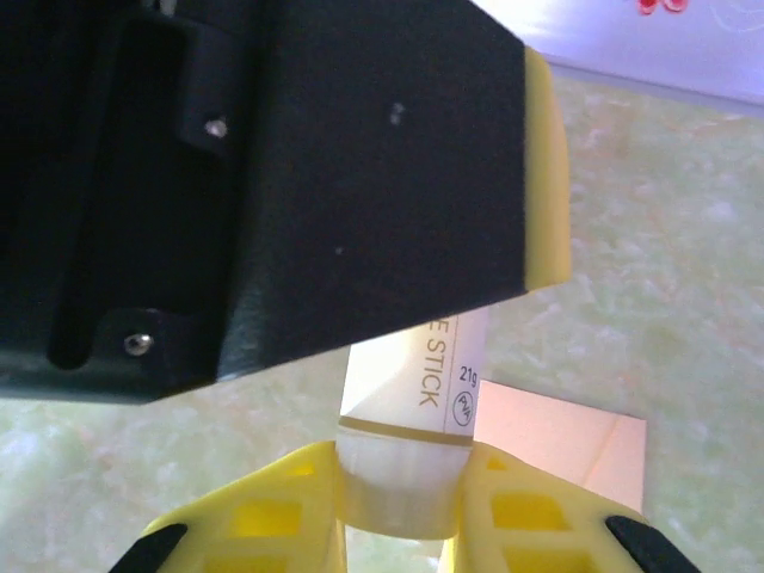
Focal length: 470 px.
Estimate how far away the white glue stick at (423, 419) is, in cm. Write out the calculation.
Real span ≈ 2.4 cm
Opposite edges: (340, 409), (473, 426)
Apparent span = √((473 - 340)² + (426 - 409)²) = 134 px
Depth = focal length · real span / apparent span = 470 · 2.4 / 134 = 8.4 cm
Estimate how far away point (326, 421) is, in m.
0.328
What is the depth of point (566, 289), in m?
0.355
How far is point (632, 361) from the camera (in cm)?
32.4
